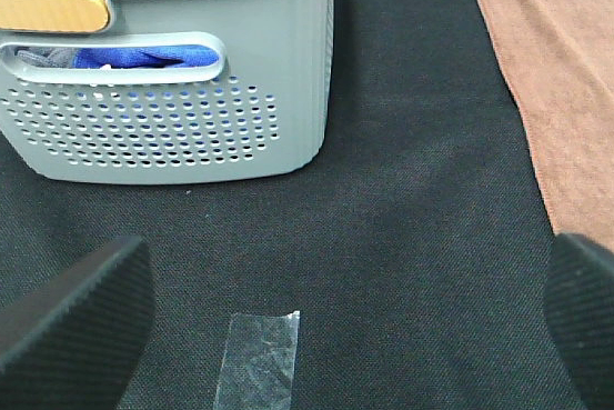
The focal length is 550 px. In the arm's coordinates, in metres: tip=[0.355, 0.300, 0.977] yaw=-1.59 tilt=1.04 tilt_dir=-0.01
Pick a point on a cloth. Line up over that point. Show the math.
Cloth: pixel (602, 110)
Going straight down, the gripper lands: below the image
Gap right in the image ≈ 0.225 m
Gap up in the image ≈ 0.264 m
Image right, in the arm's axes = (cos(yaw), sin(yaw)) = (cos(-1.59), sin(-1.59)) = (-0.019, -1.000)
Image up, in the arm's axes = (-sin(yaw), cos(yaw)) = (1.000, -0.019)
Move = gap right × image right + gap up × image up = 0.225 × (-0.019, -1.000) + 0.264 × (1.000, -0.019) = (0.260, -0.230) m
Goal = tip + move = (0.355, 0.300) + (0.260, -0.230) = (0.615, 0.070) m
Distance to move = √(0.260² + (-0.230)²) = 0.347 m
Lined up before moving (within 0.02 m)? 0.347 ≥ 0.02, so no
